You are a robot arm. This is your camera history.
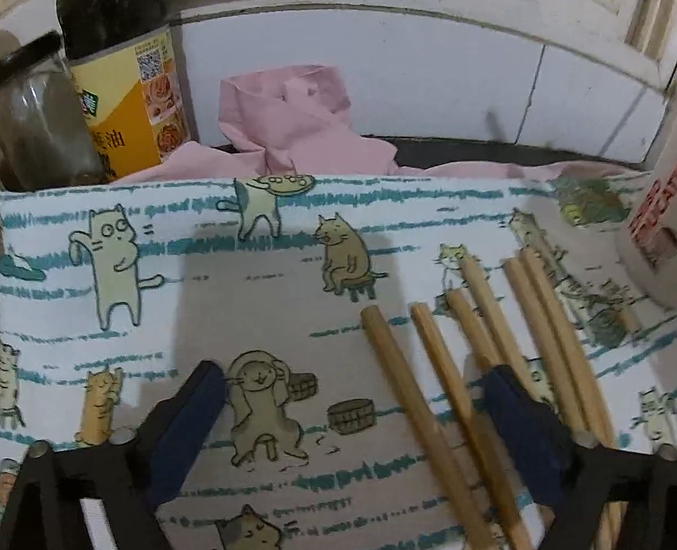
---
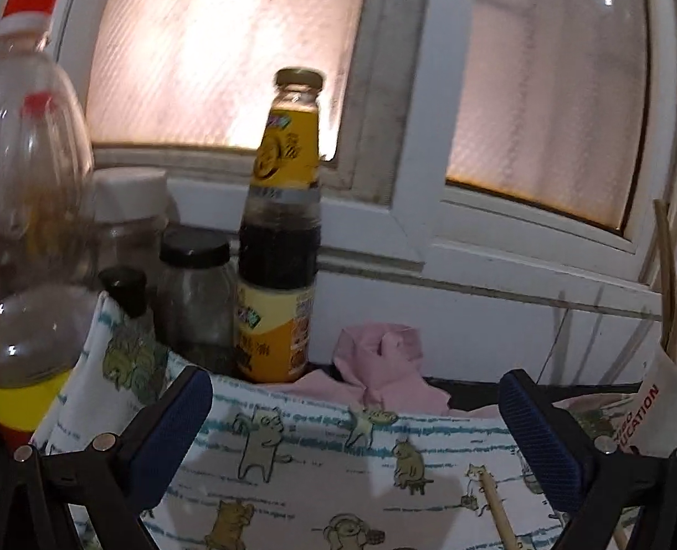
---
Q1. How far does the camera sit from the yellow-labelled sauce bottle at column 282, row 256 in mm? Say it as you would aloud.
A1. two hundred twenty-one millimetres

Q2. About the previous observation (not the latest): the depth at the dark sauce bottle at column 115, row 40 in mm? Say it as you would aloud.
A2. one hundred two millimetres

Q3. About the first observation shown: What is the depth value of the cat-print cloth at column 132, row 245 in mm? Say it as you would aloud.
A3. one hundred twenty millimetres

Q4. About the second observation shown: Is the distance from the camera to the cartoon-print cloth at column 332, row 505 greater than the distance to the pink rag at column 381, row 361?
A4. no

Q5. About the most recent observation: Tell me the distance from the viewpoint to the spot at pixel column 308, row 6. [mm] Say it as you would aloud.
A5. two hundred forty millimetres

